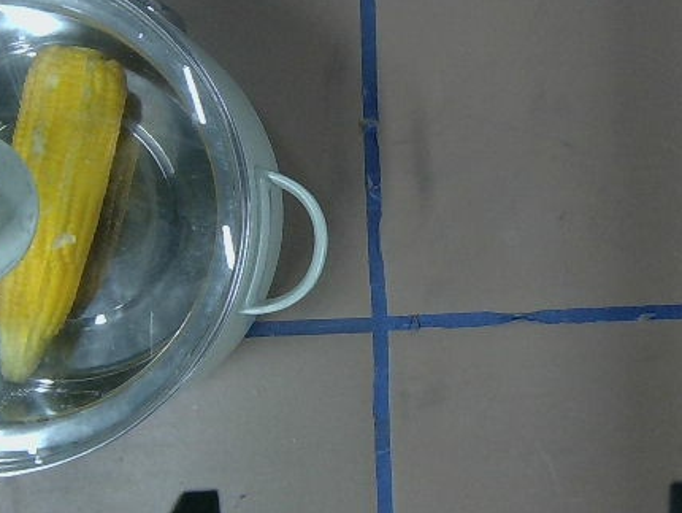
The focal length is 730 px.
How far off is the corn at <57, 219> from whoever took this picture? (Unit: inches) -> 15.6 in
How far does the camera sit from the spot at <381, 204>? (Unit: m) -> 0.480 m
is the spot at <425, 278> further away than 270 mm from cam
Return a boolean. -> true
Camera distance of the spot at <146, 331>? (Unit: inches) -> 17.3 in
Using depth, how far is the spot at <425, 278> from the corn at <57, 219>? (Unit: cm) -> 22.4 cm
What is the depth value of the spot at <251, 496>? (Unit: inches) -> 19.3 in
